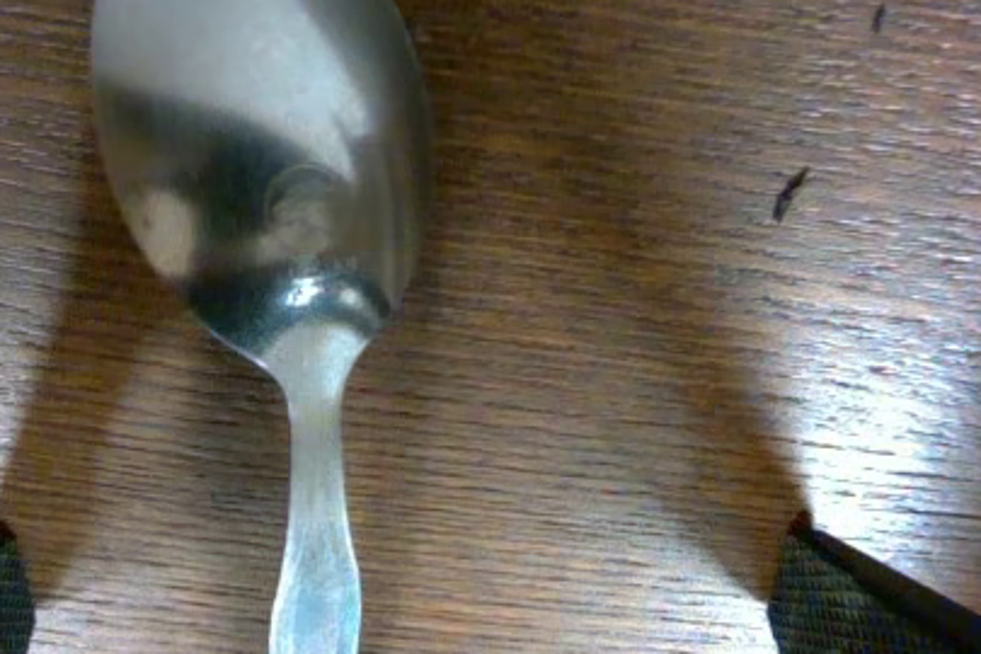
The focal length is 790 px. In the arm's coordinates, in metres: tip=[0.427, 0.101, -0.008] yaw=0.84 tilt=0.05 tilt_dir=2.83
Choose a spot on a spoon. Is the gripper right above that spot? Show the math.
Spoon: at (255, 69)
Where the gripper would land: (399, 572)
Offset right in the picture: about -0.012 m
Offset up in the picture: about 0.060 m
Picture right, in the arm's axes = (cos(yaw), sin(yaw)) = (cos(0.84), sin(0.84)) = (0.667, 0.745)
Picture up, in the arm's axes = (-sin(yaw), cos(yaw)) = (-0.745, 0.667)
Move = offset right * picture right + offset up * picture up = -0.012 * (0.667, 0.745) + 0.060 * (-0.745, 0.667) = (-0.053, 0.031) m
New position = tip + move = (0.427, 0.101) + (-0.053, 0.031) = (0.374, 0.132) m
Length of the move = sqrt((-0.053)^2 + 0.031^2) = 0.061 m
Lined up (within 0.02 m)? 0.061 >= 0.02, so no
